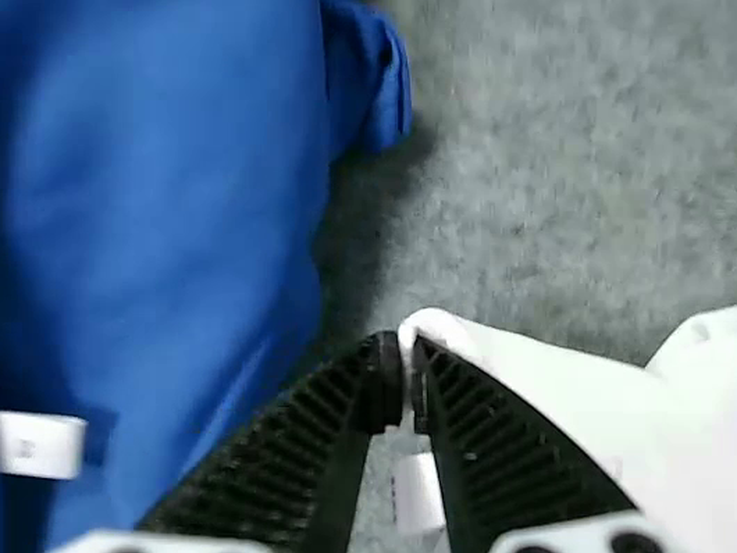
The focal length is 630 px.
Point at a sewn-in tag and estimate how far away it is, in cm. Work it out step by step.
Location: (42, 446)
Endpoints: (38, 476), (43, 415)
Size in the image = √((43 - 38)² + (476 - 415)²) = 61 px
True size ≈ 1.3 cm
Depth = focal length · true size / size in the image = 630 · 1.3 / 61 = 13.4 cm
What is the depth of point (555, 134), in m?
0.188
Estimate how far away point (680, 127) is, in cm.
18.5
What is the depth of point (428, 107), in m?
0.195
